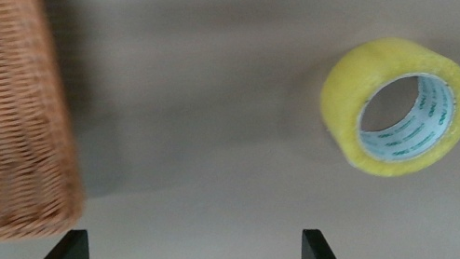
Q1. Panning which way, left or right, would be a mistake if you want the tape centred in the shot?
A1. left

Q2. If each half of the frame held a separate inventory, which half's inventory, left or right, would be missing the tape?
A2. left

